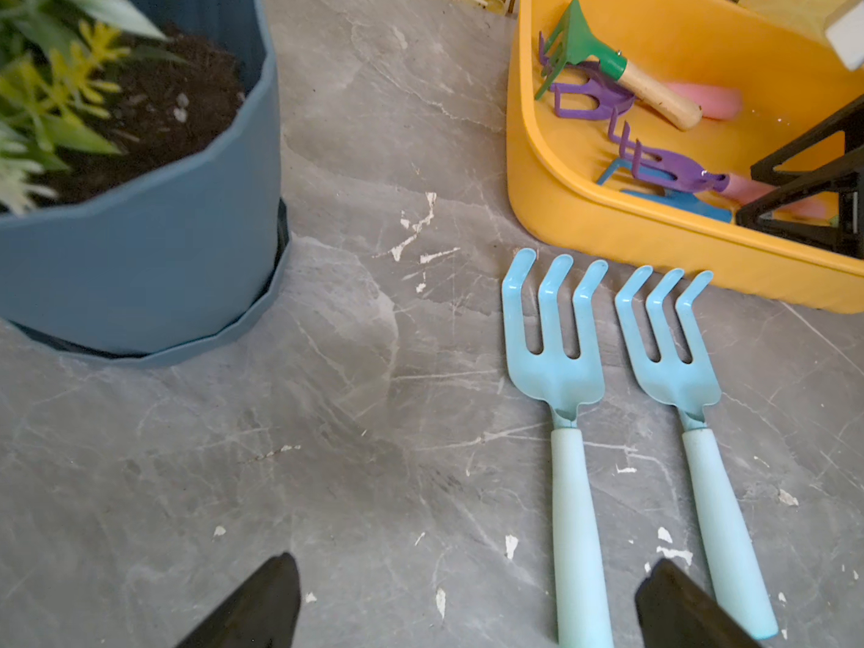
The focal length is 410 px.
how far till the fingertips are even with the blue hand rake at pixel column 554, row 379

15.3 cm

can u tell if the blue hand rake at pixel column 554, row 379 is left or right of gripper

right

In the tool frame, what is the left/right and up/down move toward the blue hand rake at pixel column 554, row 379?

5.6 cm to the right, 4.1 cm down

